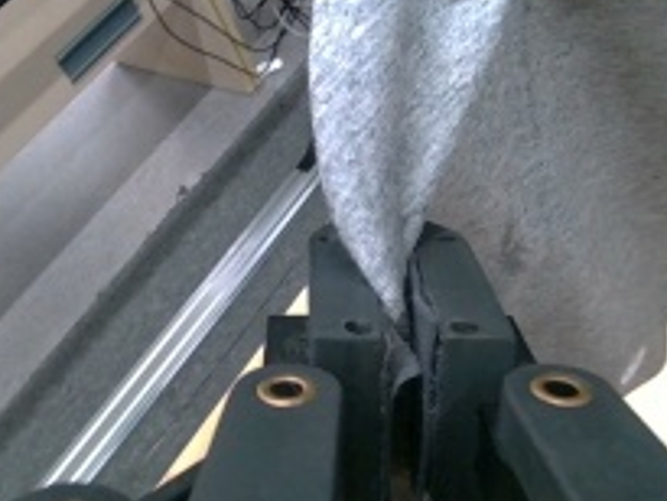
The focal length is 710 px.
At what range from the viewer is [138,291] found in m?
1.435

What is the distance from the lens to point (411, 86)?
0.103 metres

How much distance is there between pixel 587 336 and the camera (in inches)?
7.59

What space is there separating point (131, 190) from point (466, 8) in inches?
63.48

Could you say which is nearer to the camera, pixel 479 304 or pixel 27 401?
pixel 479 304

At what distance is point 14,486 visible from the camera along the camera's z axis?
124.2 centimetres

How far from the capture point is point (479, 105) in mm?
120

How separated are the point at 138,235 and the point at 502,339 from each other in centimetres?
151.9

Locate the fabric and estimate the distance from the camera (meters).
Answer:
[499,92], 0.124 meters

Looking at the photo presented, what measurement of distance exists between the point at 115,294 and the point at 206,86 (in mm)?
633

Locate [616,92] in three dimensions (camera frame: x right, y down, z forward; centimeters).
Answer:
(6.4, -3.6, 16.0)

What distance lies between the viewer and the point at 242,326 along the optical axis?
130.1 cm

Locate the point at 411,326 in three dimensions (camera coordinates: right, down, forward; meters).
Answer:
(0.010, 0.010, 0.096)

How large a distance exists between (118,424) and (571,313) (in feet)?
3.922

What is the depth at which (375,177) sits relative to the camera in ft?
0.319

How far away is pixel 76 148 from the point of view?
1809 mm

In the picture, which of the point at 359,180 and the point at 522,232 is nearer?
the point at 359,180
